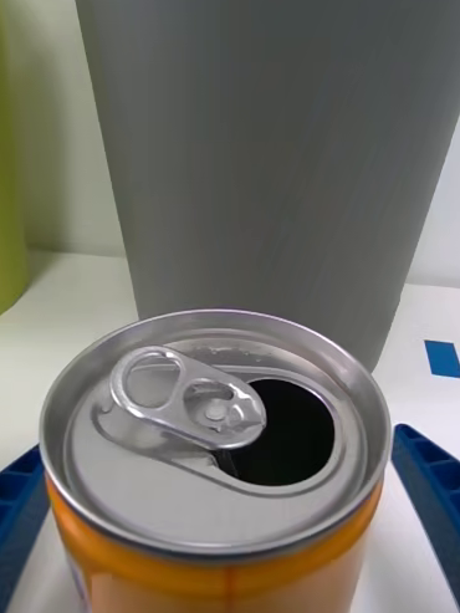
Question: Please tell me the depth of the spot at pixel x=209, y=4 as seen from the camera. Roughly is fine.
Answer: about 16 cm

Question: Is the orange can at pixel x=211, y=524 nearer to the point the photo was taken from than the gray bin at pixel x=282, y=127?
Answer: yes

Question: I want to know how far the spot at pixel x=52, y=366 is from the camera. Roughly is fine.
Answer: about 30 cm

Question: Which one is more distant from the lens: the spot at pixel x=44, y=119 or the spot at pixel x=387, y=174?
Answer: the spot at pixel x=44, y=119

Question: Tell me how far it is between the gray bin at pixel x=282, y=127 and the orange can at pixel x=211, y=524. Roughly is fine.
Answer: about 16 cm

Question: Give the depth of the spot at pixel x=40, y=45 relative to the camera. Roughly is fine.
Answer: about 35 cm

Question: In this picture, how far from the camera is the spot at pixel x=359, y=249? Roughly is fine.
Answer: about 22 cm

